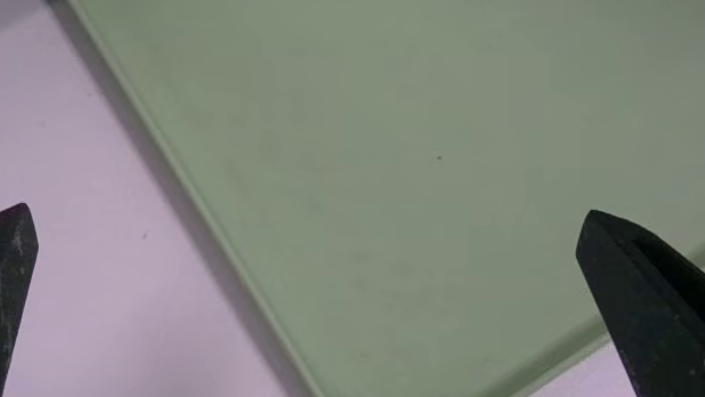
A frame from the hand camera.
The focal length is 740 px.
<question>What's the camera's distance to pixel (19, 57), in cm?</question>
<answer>I'd estimate 28.2 centimetres.</answer>
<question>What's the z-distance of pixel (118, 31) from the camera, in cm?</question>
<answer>Close to 28.9 centimetres.</answer>
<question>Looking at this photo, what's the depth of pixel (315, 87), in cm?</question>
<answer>Its depth is about 29.0 centimetres.</answer>
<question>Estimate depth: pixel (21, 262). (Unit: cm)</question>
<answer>The depth is 11.0 centimetres.</answer>
